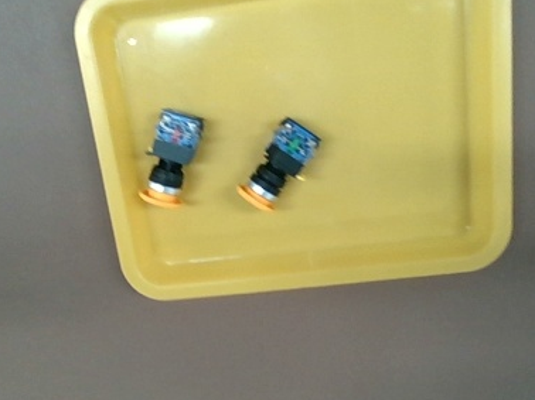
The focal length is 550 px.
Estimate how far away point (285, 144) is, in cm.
44.5
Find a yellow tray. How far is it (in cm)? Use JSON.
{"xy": [377, 43], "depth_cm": 44.4}
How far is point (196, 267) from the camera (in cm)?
50.6
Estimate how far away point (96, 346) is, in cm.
54.4
